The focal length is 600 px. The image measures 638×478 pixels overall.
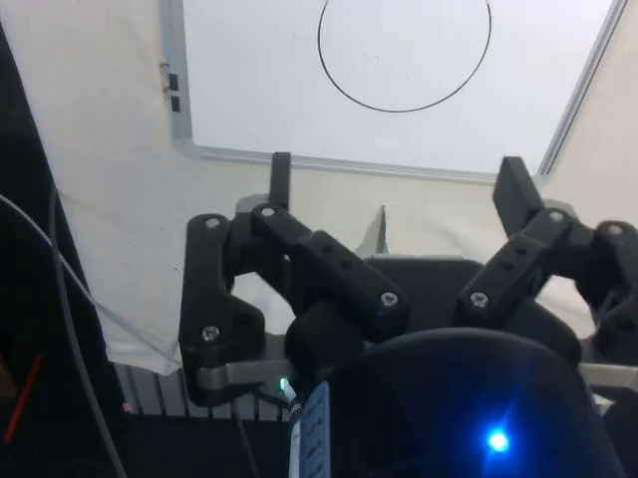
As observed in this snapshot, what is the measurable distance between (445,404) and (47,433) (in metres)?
1.115

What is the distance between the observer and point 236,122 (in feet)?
2.008

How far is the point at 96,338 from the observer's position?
913 mm

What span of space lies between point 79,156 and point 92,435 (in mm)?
609

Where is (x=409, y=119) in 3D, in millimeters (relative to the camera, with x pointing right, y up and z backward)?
(88, 130, -602)

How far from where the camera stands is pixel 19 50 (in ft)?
1.891

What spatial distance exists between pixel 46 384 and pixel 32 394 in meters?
0.027

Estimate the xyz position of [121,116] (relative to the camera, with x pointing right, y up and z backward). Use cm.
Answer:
(-20.3, 13.6, -62.1)

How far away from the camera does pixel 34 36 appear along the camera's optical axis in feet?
1.854

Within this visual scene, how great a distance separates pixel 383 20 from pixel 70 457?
0.901 metres

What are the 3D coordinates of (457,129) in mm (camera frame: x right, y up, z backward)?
(137, 120, -611)

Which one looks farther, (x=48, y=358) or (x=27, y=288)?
(x=48, y=358)

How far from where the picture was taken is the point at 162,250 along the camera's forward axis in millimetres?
760

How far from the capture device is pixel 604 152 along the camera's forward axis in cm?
62.8

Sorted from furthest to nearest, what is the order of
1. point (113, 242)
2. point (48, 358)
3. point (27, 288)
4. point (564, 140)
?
point (48, 358), point (27, 288), point (113, 242), point (564, 140)

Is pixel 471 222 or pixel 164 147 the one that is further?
pixel 471 222

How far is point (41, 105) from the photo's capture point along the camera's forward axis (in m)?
0.618

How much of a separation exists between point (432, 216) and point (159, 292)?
38.0 centimetres

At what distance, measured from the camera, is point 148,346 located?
0.910 m

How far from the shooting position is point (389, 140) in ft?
2.040

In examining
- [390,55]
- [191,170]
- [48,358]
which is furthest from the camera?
[48,358]

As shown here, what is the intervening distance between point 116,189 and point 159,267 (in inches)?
5.16

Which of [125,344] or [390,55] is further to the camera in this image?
[125,344]
